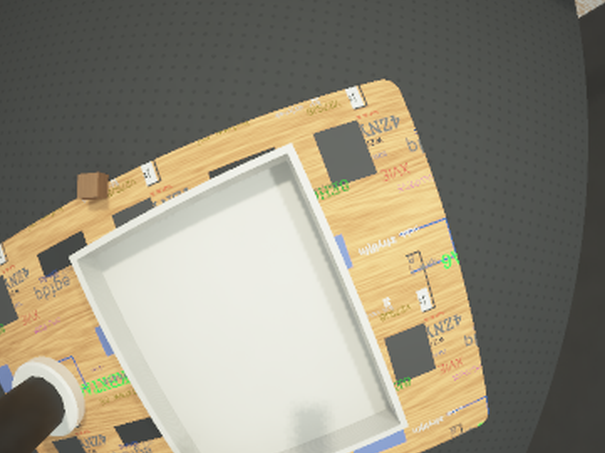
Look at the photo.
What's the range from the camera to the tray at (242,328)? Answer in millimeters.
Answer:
321 mm
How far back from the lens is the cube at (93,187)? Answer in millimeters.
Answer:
294 mm
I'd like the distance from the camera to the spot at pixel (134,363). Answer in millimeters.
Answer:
294 mm
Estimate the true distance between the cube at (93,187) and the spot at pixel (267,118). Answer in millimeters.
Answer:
166 mm
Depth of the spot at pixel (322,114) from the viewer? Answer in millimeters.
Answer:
327 mm
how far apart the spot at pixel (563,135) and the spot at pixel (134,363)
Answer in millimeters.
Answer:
504 mm
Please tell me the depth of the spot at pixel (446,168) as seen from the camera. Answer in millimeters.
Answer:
337 mm
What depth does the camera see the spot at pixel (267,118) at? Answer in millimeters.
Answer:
324 mm
